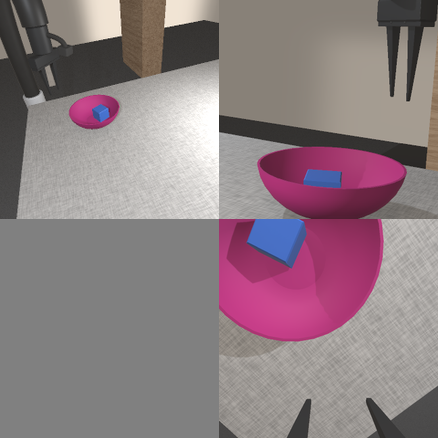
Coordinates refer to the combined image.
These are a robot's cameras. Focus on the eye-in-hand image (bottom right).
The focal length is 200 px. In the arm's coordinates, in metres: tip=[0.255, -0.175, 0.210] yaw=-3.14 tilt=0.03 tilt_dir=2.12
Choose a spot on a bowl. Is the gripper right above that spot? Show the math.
Bowl: pixel (282, 291)
Where the gripper would land: (329, 349)
Gap right in the image ~ -0.056 m
Gap up in the image ~ 0.076 m
Image right, in the arm's axes = (cos(yaw), sin(yaw)) = (cos(-3.14), sin(-3.14)) = (-1.000, -0.002)
Image up, in the arm's axes = (-sin(yaw), cos(yaw)) = (0.002, -1.000)
Move = gap right * image right + gap up * image up = -0.056 * (-1.000, -0.002) + 0.076 * (0.002, -1.000) = (0.056, -0.076) m
Goal = tip + move = (0.255, -0.175) + (0.056, -0.076) = (0.311, -0.251) m
Length of the move = sqrt(0.056**2 + (-0.076)**2) = 0.094 m
Lined up (within 0.02 m)? 0.094 >= 0.02, so no
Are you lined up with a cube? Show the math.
Cube: pixel (278, 239)
Where the gripper would land: (329, 349)
Gap right in the image ~ -0.050 m
Gap up in the image ~ 0.124 m
Image right, in the arm's axes = (cos(yaw), sin(yaw)) = (cos(-3.14), sin(-3.14)) = (-1.000, -0.002)
Image up, in the arm's axes = (-sin(yaw), cos(yaw)) = (0.002, -1.000)
Move = gap right * image right + gap up * image up = -0.050 * (-1.000, -0.002) + 0.124 * (0.002, -1.000) = (0.050, -0.124) m
Goal = tip + move = (0.255, -0.175) + (0.050, -0.124) = (0.305, -0.299) m
Length of the move = sqrt(0.050**2 + (-0.124)**2) = 0.134 m
Lined up (within 0.02 m)? 0.134 >= 0.02, so no
